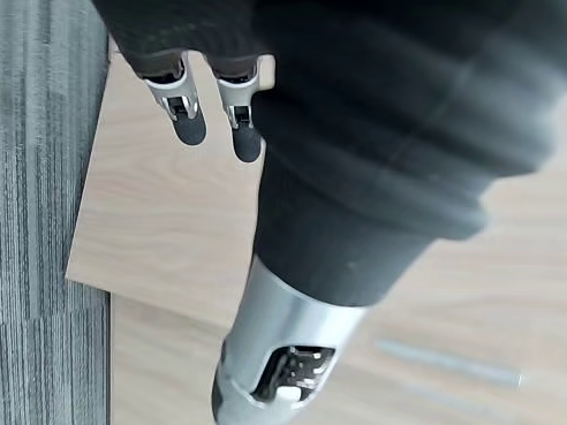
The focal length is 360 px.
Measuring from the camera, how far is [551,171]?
0.880 ft

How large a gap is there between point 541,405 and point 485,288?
101 millimetres

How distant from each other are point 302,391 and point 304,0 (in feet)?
0.213

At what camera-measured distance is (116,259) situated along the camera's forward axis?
0.573 meters

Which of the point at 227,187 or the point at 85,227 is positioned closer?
the point at 227,187

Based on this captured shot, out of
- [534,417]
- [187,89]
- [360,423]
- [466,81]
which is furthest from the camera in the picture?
[360,423]

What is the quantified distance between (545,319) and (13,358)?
2.386 feet

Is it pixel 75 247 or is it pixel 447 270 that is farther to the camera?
pixel 75 247

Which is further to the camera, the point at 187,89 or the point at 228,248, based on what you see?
the point at 228,248

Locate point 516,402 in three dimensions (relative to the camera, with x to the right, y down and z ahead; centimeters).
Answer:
(18.9, 15.5, 28.7)

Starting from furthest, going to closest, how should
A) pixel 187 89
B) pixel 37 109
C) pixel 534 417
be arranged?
pixel 37 109, pixel 534 417, pixel 187 89

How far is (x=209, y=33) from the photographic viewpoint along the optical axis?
7.1 centimetres

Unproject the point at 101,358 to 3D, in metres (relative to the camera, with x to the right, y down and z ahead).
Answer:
(-0.366, 0.294, 0.687)

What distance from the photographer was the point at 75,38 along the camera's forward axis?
0.620 metres

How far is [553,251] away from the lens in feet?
0.871

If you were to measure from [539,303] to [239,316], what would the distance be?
286 mm

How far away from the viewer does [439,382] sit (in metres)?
0.319

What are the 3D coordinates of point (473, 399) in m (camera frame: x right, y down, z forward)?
(0.164, 0.162, 0.304)

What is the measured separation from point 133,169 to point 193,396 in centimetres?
36.1

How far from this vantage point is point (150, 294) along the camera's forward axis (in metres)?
0.526

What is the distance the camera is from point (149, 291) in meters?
0.528

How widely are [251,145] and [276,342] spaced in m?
0.126

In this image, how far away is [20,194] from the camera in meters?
0.576
